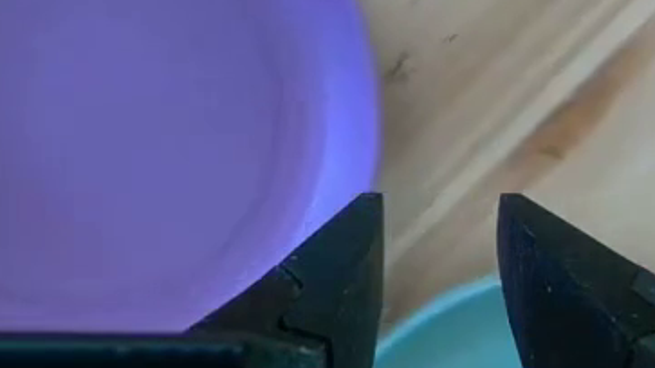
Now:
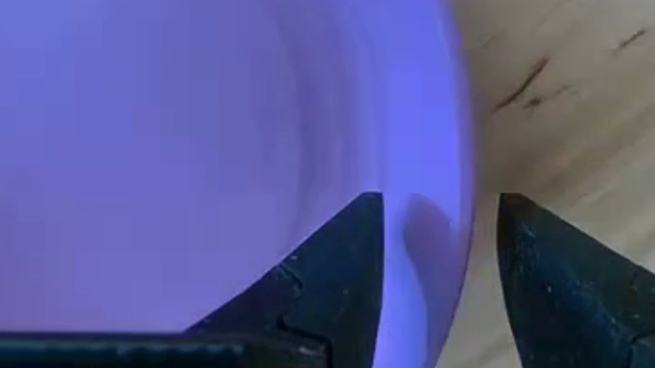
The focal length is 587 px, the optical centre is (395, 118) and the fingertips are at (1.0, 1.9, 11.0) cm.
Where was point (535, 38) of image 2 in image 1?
[402, 39]
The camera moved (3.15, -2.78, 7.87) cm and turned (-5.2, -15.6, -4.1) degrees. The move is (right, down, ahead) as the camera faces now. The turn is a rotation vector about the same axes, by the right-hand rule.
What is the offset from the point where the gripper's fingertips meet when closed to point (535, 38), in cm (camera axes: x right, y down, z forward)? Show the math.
In image 1: (402, 39)
Lens distortion: small
Corrected for the turn = (402, 39) rotated by (5.2, 15.6, 4.1) degrees = (576, -14)
Shift in y = -14 - 38 = -52 px
Pixels from centre = -14 - 118 = -132 px
Depth = (focal length * move down - pixels from centre * move ahead) / shift = (587 * (-2.78) - (-132) * 7.87) / (-52) = (-1631.86 - (-1038.84)) / (-52) = -593.02 / (-52) = 11.4 cm
Right of the camera = (x - centre x) * depth / focal length = (535 - 395) * 11.4 / 587 = 2.7 cm
Down from the camera = (y - centre y) * depth / focal length = (38 - 118) * 11.4 / 587 = -1.6 cm
From the fingertips = (right, down, depth) - fingertips = (2.7, -1.6, 11.4) - (1.0, 1.9, 11.0) = (1.7, -3.5, 0.4) cm
Between the fingers? no
